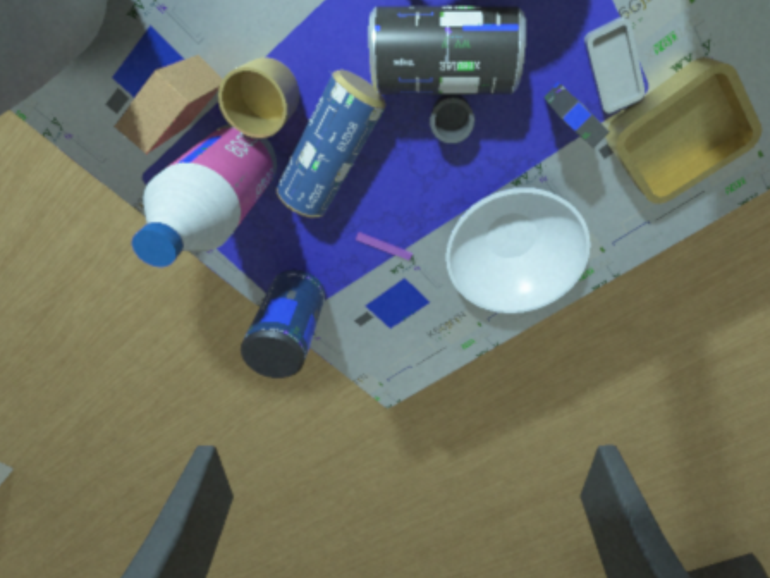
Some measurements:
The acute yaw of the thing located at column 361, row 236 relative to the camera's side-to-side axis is 22°.
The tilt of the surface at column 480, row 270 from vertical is 51°.
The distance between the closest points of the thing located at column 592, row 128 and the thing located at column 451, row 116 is 0.07 m.
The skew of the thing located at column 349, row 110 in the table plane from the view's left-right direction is 60°.
